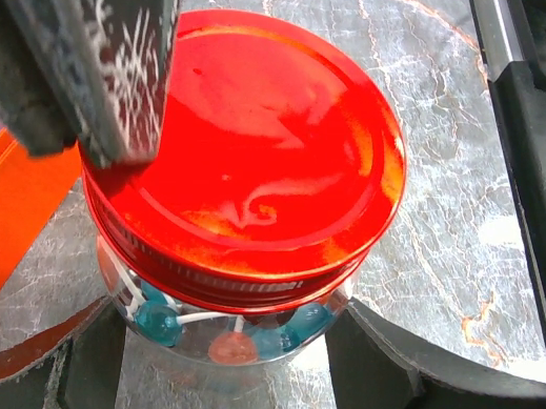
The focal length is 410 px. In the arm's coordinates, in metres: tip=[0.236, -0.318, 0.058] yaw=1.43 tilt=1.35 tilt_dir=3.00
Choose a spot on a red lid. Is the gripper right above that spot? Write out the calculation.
Red lid: pixel (269, 191)
Spot straight below the gripper: (227, 298)
Offset right in the picture ≈ 0.006 m
Offset up in the picture ≈ -0.010 m (as if seen from straight overhead; perspective puts the point's pixel above the landing spot)
Picture right, in the arm's axes = (cos(yaw), sin(yaw)) = (cos(1.43), sin(1.43)) = (0.140, 0.990)
Picture up, in the arm's axes = (-sin(yaw), cos(yaw)) = (-0.990, 0.140)
Move = offset right · picture right + offset up · picture up = 0.006 · (0.140, 0.990) + (-0.010) · (-0.990, 0.140) = (0.011, 0.005) m
New position = tip + move = (0.236, -0.318) + (0.011, 0.005) = (0.247, -0.313) m
Length of the move = √(0.011² + 0.005²) = 0.012 m
Lined up (within 0.02 m)? 0.012 < 0.02, so yes
